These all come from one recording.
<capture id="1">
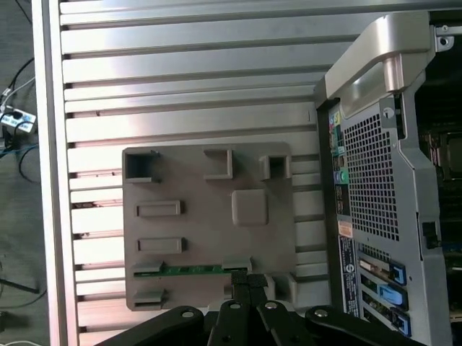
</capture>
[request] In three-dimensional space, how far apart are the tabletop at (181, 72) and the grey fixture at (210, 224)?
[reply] 0.203m
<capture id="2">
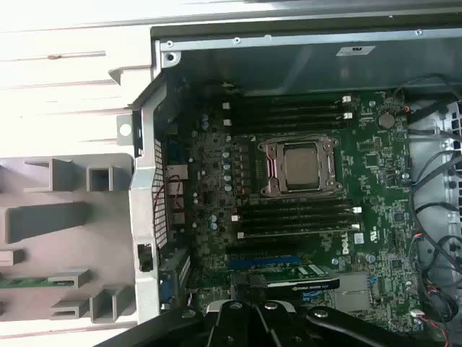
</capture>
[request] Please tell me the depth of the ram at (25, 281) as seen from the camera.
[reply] 0.347m
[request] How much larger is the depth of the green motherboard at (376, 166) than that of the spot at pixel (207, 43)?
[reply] 0.151m
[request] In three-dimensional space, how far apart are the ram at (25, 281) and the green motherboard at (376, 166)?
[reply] 0.460m
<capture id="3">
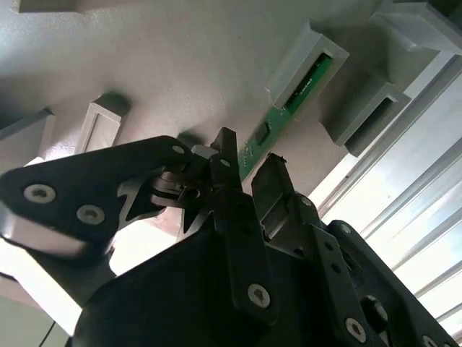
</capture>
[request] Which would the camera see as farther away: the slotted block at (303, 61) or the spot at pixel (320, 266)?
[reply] The slotted block at (303, 61)
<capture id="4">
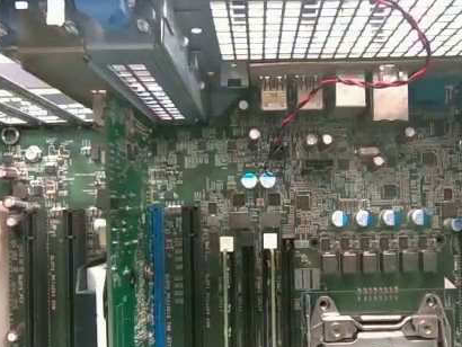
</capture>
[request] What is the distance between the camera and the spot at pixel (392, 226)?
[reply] 0.227m
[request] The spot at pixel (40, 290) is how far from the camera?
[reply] 0.229m
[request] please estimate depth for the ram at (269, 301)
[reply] 0.226m
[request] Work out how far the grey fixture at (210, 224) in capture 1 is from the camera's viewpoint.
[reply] 0.363m
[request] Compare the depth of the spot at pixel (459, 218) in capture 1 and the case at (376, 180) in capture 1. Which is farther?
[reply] The spot at pixel (459, 218) in capture 1
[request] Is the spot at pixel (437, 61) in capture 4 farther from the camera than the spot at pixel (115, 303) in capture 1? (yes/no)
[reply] No
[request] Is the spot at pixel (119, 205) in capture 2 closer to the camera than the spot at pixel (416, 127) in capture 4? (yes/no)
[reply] No
